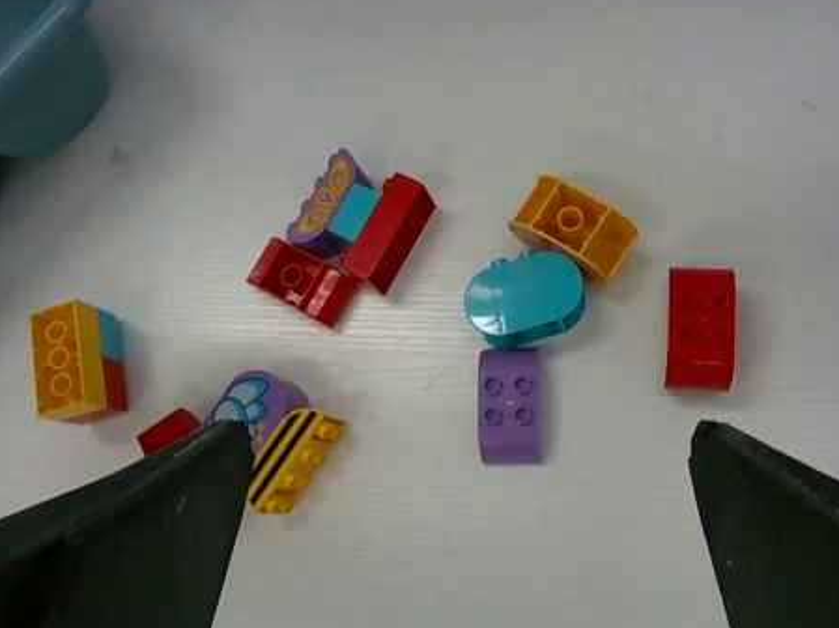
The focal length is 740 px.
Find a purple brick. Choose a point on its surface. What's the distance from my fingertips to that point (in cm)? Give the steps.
Where the fingertips would meet: pixel (466, 436), depth ≈ 14.9 cm
Purple brick: pixel (507, 374), depth ≈ 38.6 cm
Forward = object depth − fingertip depth = 38.6 − 14.9 = 23.7 cm
Right of the fingertips ≈ 2.1 cm
Down from the fingertips ≈ 0.1 cm
Straight-line distance = √(forward² + right² + down²) = √(23.7² + 2.1² + 0.1²) = 23.8 cm
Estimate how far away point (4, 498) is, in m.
0.448
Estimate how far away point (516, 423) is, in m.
0.379
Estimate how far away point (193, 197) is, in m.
0.474
